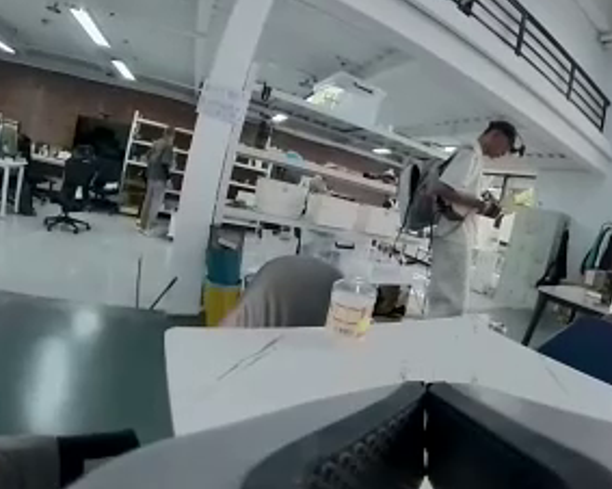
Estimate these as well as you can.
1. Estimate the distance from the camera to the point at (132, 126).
About 18 ft.
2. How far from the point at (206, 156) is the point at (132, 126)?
About 15 ft.
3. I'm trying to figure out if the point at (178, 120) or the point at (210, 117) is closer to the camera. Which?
The point at (210, 117).
